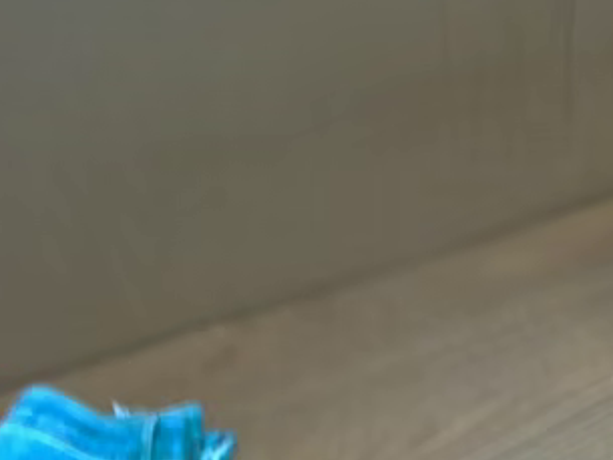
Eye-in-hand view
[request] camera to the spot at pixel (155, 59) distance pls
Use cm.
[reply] 59.1
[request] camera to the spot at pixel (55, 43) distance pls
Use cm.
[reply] 57.6
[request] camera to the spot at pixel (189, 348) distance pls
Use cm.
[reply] 70.4
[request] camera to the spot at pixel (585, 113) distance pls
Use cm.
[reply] 67.3
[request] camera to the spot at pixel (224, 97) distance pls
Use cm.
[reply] 61.4
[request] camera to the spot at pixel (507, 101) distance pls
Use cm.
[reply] 65.2
